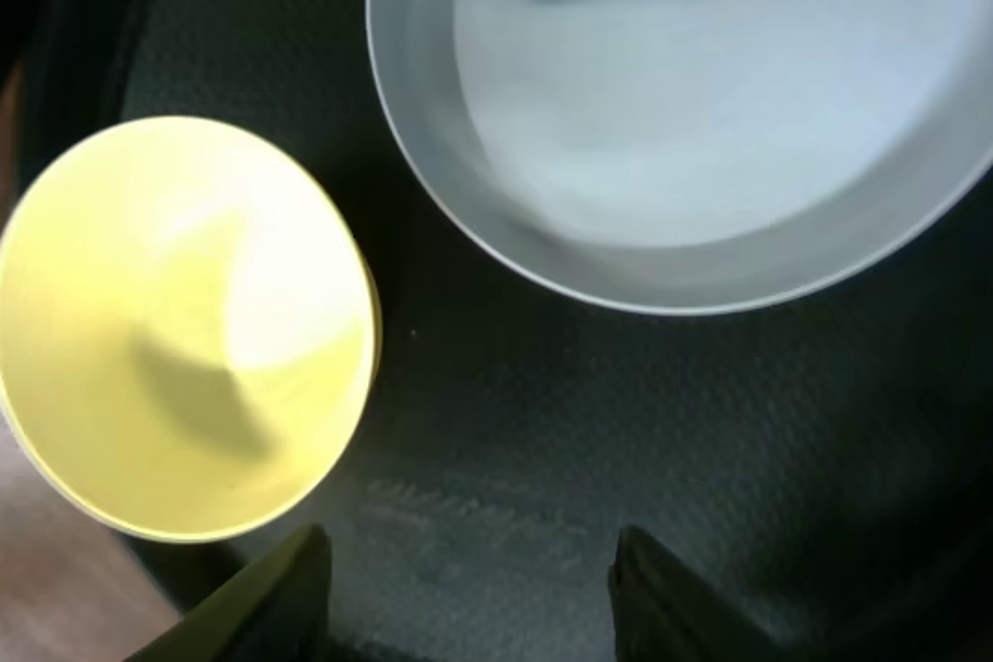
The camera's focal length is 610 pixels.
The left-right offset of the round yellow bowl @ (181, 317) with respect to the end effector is 0.10 m to the left.
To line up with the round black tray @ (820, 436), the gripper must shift right.
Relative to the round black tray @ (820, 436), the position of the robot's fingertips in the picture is lower.
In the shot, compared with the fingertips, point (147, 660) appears lower.
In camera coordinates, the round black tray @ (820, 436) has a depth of 0.19 m.
